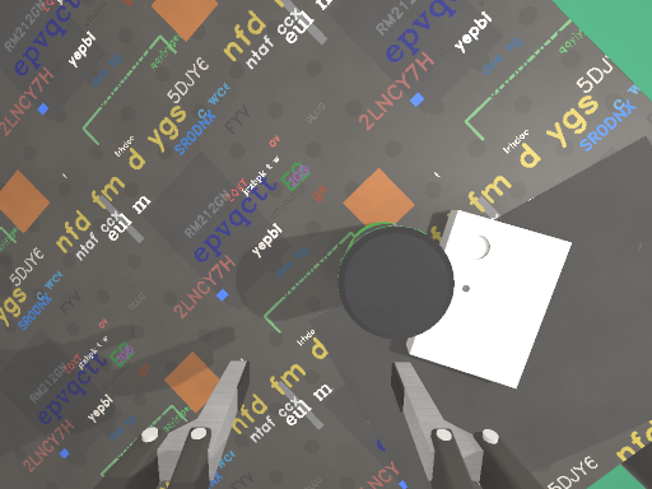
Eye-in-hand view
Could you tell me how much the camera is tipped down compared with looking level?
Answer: ~82°
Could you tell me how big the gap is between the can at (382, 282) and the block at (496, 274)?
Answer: ~1.2cm
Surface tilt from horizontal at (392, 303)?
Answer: ~0°
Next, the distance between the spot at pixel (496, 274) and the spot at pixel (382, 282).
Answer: ~14.0cm
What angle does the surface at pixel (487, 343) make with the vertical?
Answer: ~90°
